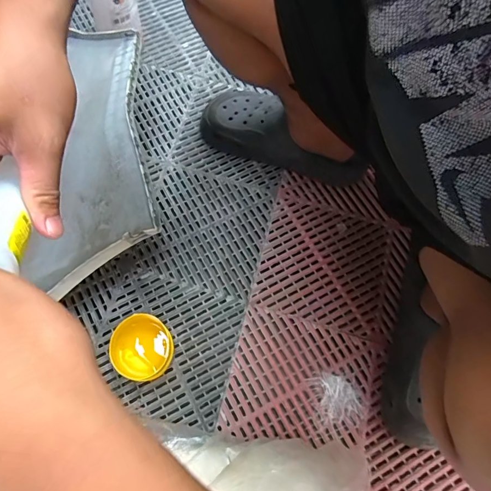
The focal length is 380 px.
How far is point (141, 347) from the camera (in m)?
0.524
